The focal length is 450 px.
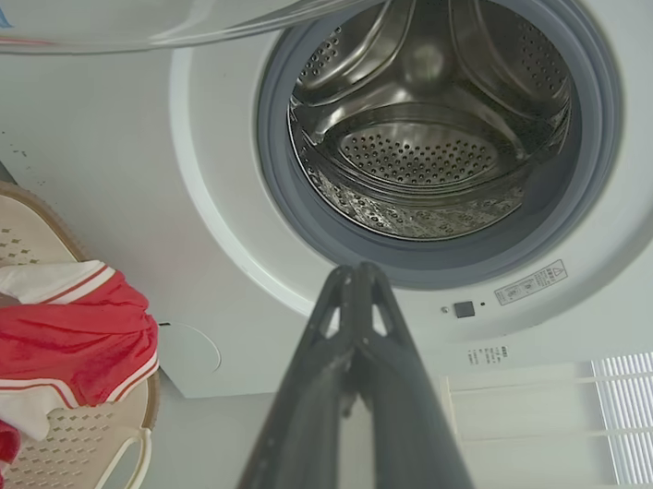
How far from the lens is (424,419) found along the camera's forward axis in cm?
6.6

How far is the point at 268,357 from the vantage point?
64.0cm

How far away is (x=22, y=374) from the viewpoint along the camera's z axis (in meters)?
0.448

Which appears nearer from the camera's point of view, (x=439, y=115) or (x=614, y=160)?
(x=614, y=160)

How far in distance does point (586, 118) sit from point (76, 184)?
533 mm

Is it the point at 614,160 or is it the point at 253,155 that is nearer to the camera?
the point at 614,160

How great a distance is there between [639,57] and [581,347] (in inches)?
12.83

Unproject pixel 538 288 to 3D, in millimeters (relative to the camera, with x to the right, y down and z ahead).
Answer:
(242, 50, 503)

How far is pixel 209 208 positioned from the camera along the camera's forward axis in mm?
518

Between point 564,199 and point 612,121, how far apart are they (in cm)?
8.6

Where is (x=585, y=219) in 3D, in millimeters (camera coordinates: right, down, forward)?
(263, -26, 444)

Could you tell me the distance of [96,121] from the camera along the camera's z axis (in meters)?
0.477

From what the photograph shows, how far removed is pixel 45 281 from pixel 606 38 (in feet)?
1.810

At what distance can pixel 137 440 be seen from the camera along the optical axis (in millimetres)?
486

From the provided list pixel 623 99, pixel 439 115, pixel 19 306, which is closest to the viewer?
pixel 623 99

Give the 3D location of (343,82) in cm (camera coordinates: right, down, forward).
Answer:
(2.8, -28.6, 80.5)

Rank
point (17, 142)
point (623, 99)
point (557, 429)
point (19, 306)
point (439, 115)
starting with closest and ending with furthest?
point (623, 99)
point (19, 306)
point (17, 142)
point (439, 115)
point (557, 429)

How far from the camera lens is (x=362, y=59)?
770 millimetres

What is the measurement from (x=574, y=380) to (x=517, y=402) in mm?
245

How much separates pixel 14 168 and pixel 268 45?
0.338 meters

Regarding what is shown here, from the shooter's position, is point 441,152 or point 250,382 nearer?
point 250,382

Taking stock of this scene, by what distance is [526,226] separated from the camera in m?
0.475

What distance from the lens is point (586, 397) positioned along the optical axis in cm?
167.5
